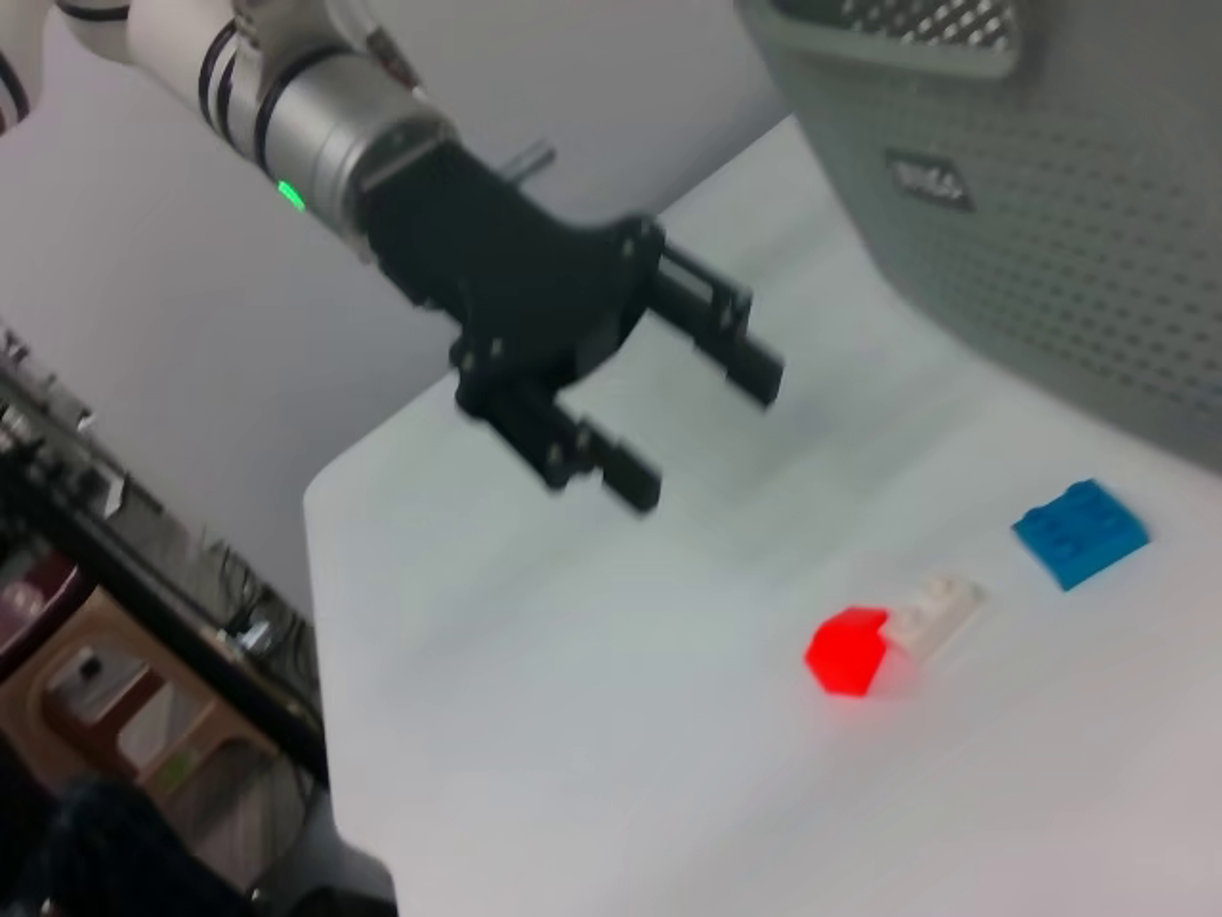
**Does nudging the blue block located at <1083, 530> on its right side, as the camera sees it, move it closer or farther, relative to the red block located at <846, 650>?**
Closer

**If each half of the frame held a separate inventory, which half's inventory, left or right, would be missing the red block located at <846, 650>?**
Left

